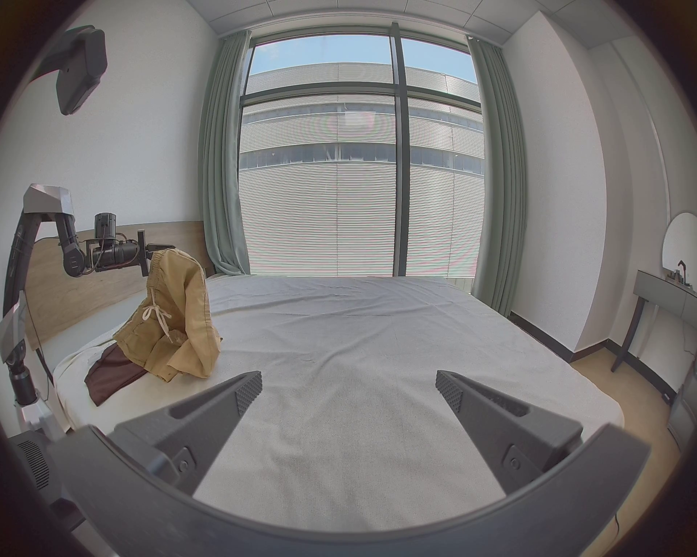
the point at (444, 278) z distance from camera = 1.42 m
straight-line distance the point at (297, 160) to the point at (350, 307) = 1.25 m
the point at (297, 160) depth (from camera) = 1.34 m
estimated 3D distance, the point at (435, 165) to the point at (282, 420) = 1.75 m
